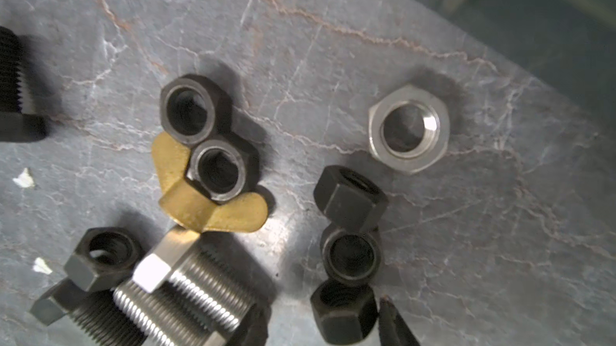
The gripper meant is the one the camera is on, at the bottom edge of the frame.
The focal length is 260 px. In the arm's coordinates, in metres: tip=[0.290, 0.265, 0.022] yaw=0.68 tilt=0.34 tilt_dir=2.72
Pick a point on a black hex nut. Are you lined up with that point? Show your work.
Black hex nut: at (343, 314)
Spot straight below the gripper: (328, 325)
Error right in the image ≈ 0.006 m
Error up in the image ≈ 0.008 m
Image right, in the arm's axes = (cos(yaw), sin(yaw)) = (cos(0.68), sin(0.68)) = (0.778, 0.629)
Image up, in the arm's axes = (-sin(yaw), cos(yaw)) = (-0.629, 0.778)
Move = error right × image right + error up × image up = 0.006 × (0.778, 0.629) + 0.008 × (-0.629, 0.778) = (0.000, 0.010) m
New position = tip + move = (0.290, 0.265) + (0.000, 0.010) = (0.290, 0.275) m
Distance to move = √(0.000² + 0.010²) = 0.010 m
Lined up (within 0.02 m)? 0.010 < 0.02, so yes
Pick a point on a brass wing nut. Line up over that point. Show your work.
Brass wing nut: at (211, 203)
Spot straight below the gripper: (328, 325)
Error right in the image ≈ -0.042 m
Error up in the image ≈ 0.040 m
Image right, in the arm's axes = (cos(yaw), sin(yaw)) = (cos(0.68), sin(0.68)) = (0.778, 0.629)
Image up, in the arm's axes = (-sin(yaw), cos(yaw)) = (-0.629, 0.778)
Move = error right × image right + error up × image up = -0.042 × (0.778, 0.629) + 0.040 × (-0.629, 0.778) = (-0.058, 0.005) m
New position = tip + move = (0.290, 0.265) + (-0.058, 0.005) = (0.232, 0.270) m
Distance to move = √((-0.058)² + 0.005²) = 0.058 m
Lined up already (within 0.02 m)? 0.058 ≥ 0.02, so no
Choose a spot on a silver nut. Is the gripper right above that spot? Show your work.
Silver nut: at (407, 128)
Spot straight below the gripper: (328, 325)
Error right in the image ≈ 0.026 m
Error up in the image ≈ 0.065 m
Image right, in the arm's axes = (cos(yaw), sin(yaw)) = (cos(0.68), sin(0.68)) = (0.778, 0.629)
Image up, in the arm's axes = (-sin(yaw), cos(yaw)) = (-0.629, 0.778)
Move = error right × image right + error up × image up = 0.026 × (0.778, 0.629) + 0.065 × (-0.629, 0.778) = (-0.021, 0.067) m
New position = tip + move = (0.290, 0.265) + (-0.021, 0.067) = (0.269, 0.332) m
Distance to move = √((-0.021)² + 0.067²) = 0.070 m
Lined up (within 0.02 m)? 0.070 ≥ 0.02, so no
